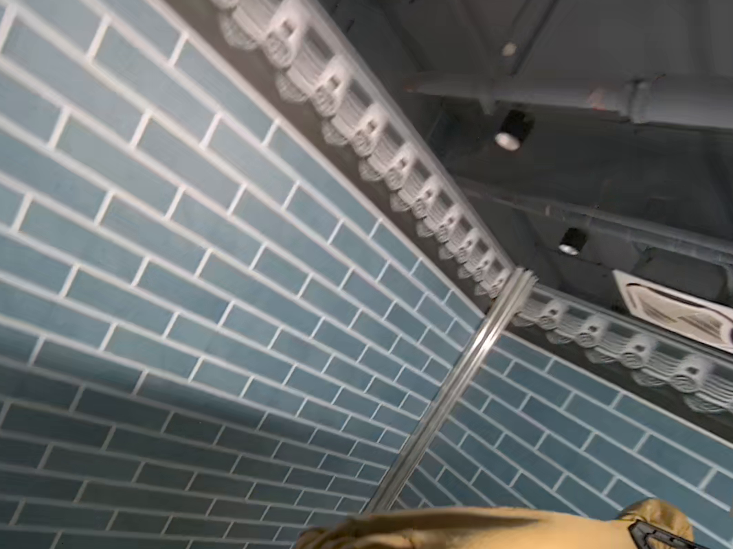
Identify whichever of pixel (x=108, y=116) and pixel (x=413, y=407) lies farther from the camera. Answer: pixel (x=413, y=407)
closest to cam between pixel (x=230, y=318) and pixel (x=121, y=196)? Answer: pixel (x=121, y=196)
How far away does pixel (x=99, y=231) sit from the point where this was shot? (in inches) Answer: 17.9 inches
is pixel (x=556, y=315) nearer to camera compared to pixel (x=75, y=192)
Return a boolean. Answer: false
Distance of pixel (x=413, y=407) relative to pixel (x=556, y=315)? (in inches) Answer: 12.9 inches
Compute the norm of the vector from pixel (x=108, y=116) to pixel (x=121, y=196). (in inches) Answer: 2.8 inches
